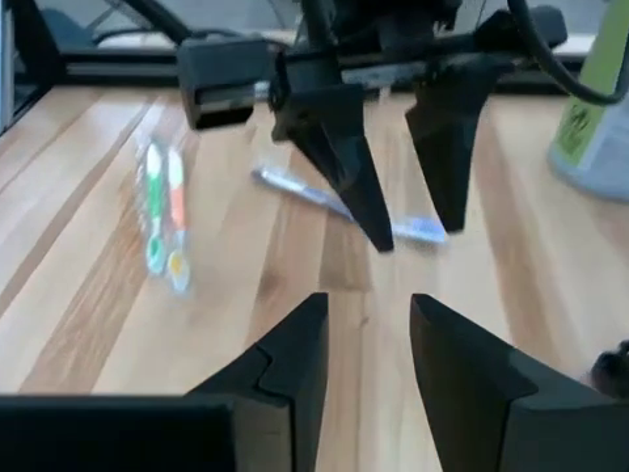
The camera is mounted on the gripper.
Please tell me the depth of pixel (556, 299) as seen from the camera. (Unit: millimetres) 291 millimetres
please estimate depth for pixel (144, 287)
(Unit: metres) 0.314 metres
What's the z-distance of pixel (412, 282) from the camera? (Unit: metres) 0.306 metres
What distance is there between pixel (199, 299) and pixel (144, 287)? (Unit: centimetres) 4.4 centimetres
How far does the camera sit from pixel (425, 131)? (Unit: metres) 0.219 metres
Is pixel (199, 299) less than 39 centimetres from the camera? yep
